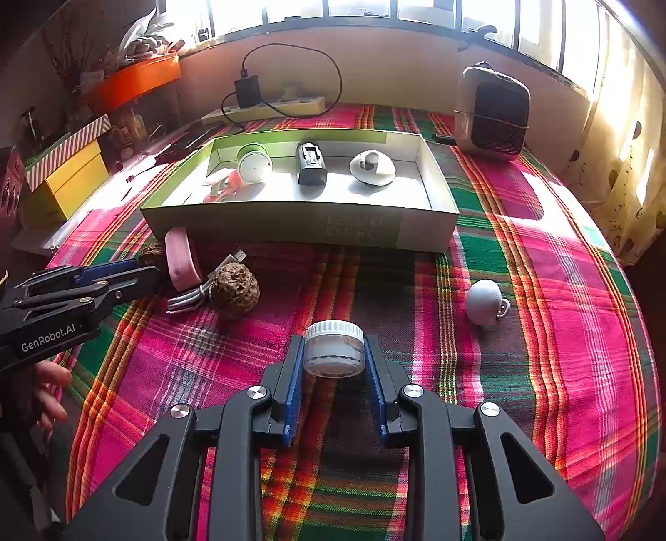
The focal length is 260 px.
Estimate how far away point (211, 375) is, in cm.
11.9
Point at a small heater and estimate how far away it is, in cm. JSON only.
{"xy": [493, 102], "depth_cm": 22.0}
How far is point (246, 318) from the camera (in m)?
0.141
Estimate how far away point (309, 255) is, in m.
0.171
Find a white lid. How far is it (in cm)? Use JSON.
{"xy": [331, 326], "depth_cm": 11.1}
